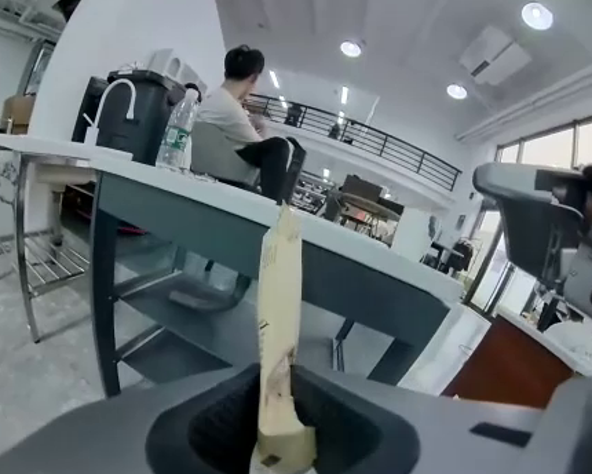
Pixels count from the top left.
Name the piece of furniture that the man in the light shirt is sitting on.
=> A chair
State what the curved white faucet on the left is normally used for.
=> It is used to dispense running water.
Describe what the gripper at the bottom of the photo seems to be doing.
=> Holding a pale yellow, strip-like object
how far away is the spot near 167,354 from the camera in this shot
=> 22.6 inches.
